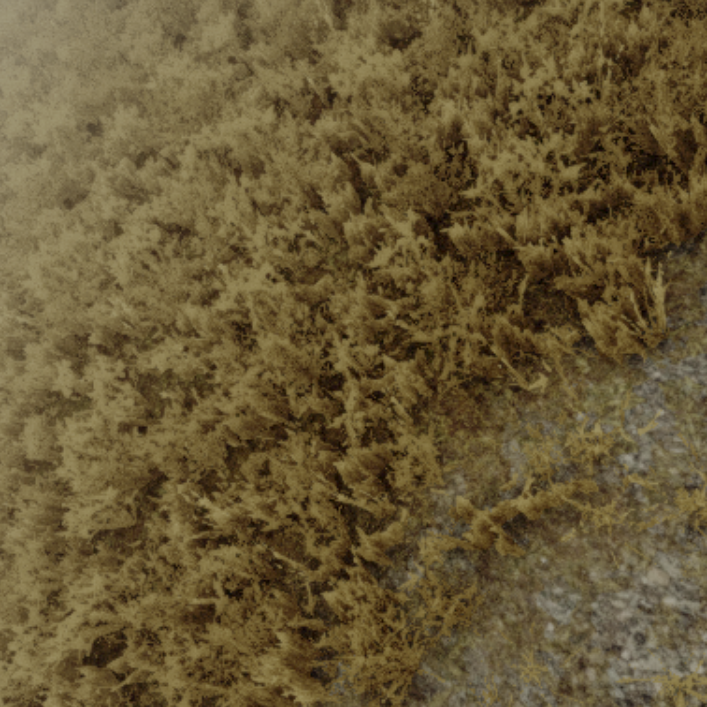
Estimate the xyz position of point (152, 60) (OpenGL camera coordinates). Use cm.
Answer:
(-240, 348, -673)

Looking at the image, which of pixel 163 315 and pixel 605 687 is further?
pixel 163 315

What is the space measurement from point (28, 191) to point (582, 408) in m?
6.18

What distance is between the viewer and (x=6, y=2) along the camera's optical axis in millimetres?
10415

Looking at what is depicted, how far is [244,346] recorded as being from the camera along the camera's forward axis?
5.03 metres

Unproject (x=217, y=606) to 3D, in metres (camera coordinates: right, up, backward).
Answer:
(-0.87, -1.58, -3.71)

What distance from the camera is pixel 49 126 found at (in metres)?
7.09

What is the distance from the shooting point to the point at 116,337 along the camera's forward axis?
575cm

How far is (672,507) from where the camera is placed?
3248 millimetres

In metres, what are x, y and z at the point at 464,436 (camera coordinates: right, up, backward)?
(0.67, -0.52, -3.93)

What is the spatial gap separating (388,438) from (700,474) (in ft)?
5.62

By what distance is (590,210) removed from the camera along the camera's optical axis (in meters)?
4.20

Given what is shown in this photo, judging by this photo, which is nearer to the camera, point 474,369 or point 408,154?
point 474,369

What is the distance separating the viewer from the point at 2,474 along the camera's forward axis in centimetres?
522

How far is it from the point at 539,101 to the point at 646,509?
2785mm

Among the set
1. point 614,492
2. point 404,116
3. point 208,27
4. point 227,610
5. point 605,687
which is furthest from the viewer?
point 208,27

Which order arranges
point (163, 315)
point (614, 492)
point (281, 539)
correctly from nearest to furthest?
point (614, 492) → point (281, 539) → point (163, 315)

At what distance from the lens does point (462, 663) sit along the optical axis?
331 centimetres

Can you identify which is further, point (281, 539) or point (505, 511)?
point (281, 539)

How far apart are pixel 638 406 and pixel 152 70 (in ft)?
20.6

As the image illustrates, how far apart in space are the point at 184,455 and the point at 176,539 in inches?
24.1

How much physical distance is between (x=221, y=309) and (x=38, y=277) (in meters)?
2.42

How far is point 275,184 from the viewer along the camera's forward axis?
5.21 metres
